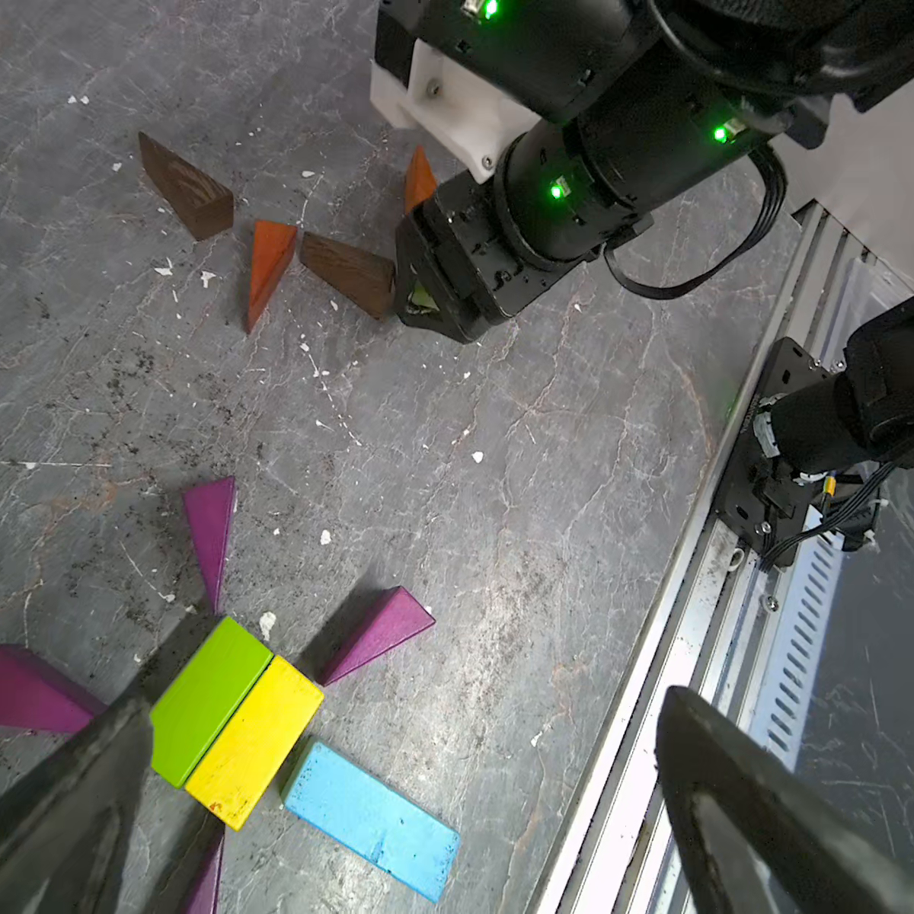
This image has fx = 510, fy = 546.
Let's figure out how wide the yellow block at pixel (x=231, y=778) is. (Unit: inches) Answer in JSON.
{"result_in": 1.1}
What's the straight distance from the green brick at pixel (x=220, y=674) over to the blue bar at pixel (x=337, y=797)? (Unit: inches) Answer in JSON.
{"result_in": 3.1}
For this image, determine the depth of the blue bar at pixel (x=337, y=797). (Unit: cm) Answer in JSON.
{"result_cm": 23.9}
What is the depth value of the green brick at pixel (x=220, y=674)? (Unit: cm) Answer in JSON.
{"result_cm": 22.7}
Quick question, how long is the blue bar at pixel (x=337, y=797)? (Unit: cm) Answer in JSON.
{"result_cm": 8.7}
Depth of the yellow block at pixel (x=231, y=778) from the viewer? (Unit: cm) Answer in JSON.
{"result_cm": 21.7}
